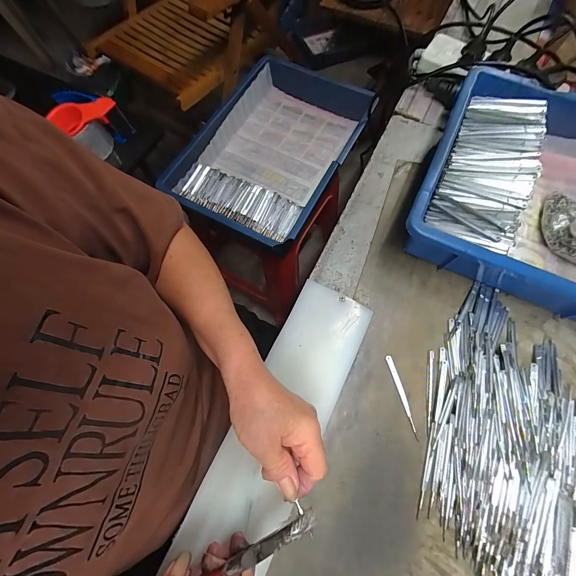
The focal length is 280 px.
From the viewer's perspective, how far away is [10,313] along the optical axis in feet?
0.485

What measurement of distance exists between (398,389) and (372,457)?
8.0cm

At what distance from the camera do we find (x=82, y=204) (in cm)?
19.6

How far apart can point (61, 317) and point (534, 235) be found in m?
0.515

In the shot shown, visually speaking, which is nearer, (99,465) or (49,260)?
(49,260)

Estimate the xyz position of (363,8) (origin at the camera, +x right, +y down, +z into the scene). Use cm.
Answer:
(16.4, -60.3, 61.4)

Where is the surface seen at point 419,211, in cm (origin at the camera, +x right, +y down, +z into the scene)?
(14.6, -8.5, 31.5)

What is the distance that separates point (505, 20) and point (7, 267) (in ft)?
2.648

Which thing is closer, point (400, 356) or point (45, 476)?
point (45, 476)

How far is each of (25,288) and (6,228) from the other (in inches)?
1.28

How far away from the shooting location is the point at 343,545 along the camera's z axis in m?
0.286

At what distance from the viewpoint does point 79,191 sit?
19.6cm

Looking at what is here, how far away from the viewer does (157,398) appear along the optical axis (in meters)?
0.227

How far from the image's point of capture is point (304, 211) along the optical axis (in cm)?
50.6

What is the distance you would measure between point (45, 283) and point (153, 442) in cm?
15.3

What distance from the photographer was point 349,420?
32.2cm

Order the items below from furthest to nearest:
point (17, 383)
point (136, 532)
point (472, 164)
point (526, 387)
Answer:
1. point (472, 164)
2. point (526, 387)
3. point (136, 532)
4. point (17, 383)

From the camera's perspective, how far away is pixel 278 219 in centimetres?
53.9

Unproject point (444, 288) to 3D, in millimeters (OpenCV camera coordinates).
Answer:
(204, 1, 370)

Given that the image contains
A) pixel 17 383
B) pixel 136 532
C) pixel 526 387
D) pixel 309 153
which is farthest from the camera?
pixel 309 153

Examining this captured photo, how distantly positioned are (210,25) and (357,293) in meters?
1.080

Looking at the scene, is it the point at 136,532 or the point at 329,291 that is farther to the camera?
the point at 329,291

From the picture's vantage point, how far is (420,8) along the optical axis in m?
0.609
